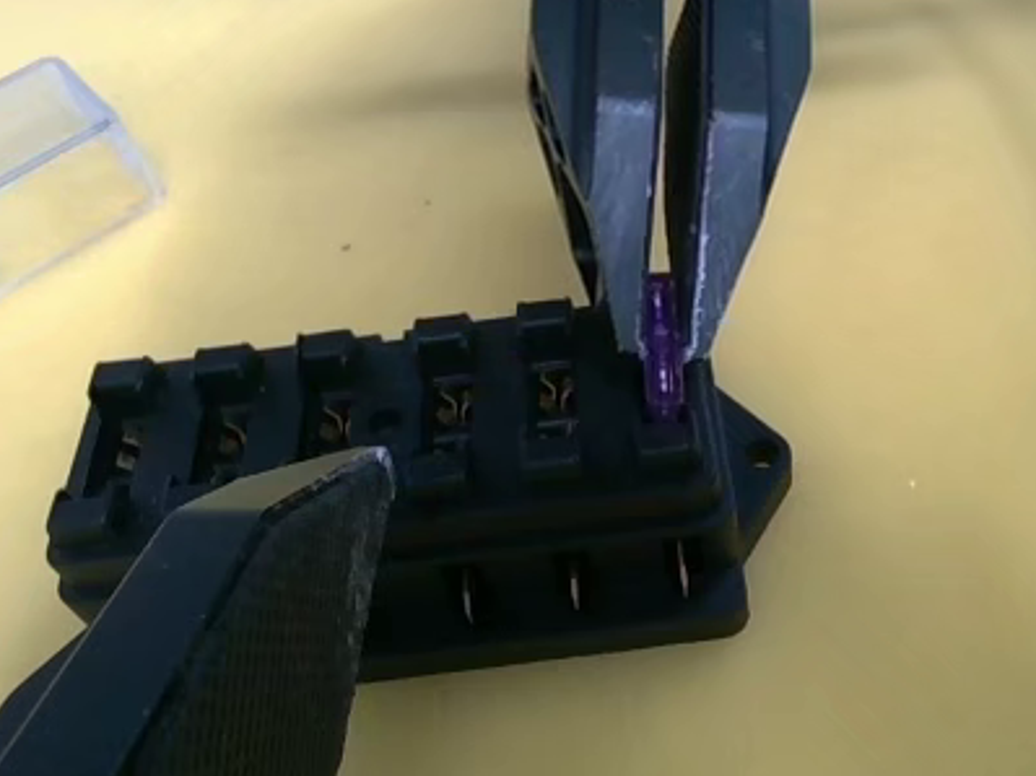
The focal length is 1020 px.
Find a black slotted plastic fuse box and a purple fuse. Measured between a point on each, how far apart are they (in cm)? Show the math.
Black slotted plastic fuse box: pixel (564, 525), depth ≈ 13.1 cm
Purple fuse: pixel (660, 343), depth ≈ 12.7 cm
Difference across the image ≈ 2.6 cm
Depth difference = 13.1 − 12.7 = 0.4 cm
Total distance = √(difference across the image² + depth difference²) = √(2.6² + 0.4²) = 2.6 cm
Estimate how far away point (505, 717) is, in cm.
13.7
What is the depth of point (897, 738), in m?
0.128
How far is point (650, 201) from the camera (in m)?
0.125
